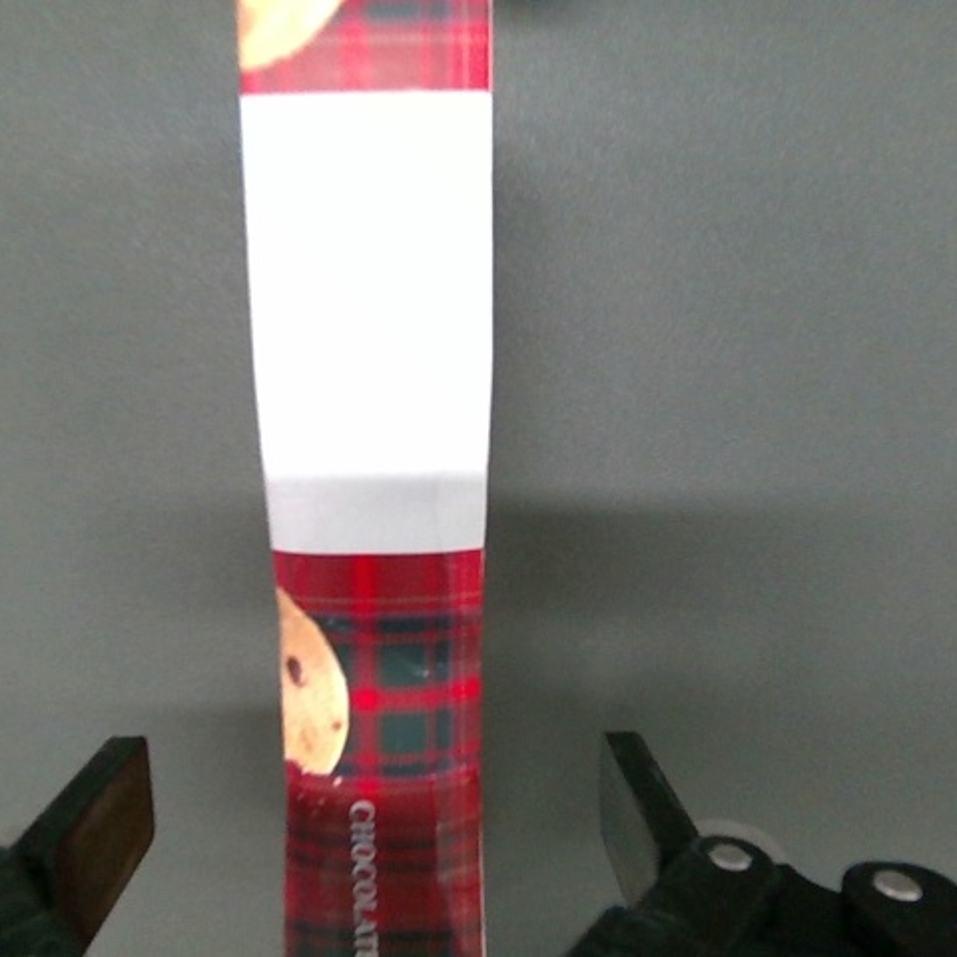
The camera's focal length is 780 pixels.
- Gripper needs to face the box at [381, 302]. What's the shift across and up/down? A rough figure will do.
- Right 0.00 m, up 0.09 m
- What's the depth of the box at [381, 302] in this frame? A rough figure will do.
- 0.13 m
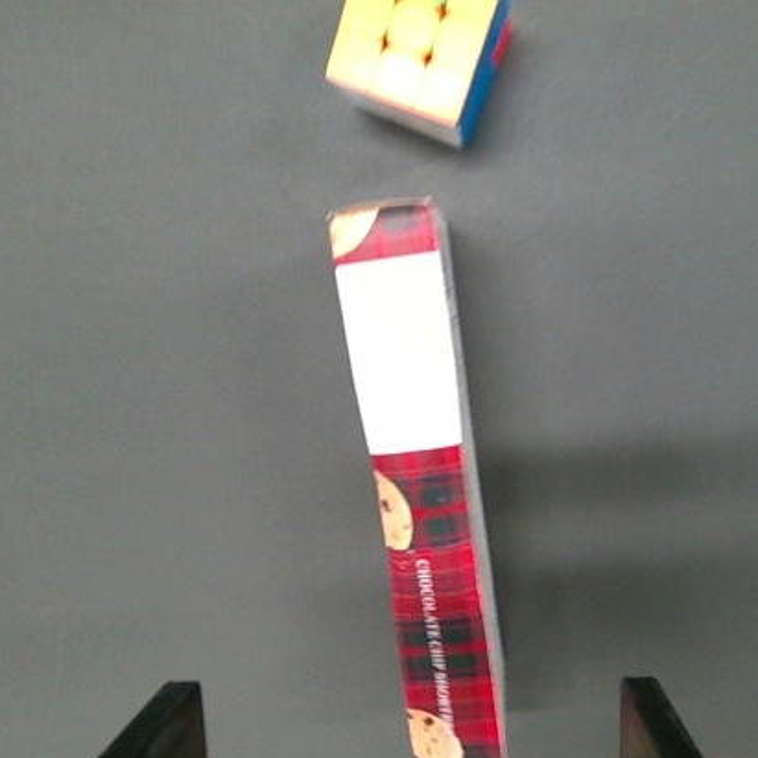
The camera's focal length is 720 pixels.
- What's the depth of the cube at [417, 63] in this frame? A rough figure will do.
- 0.28 m
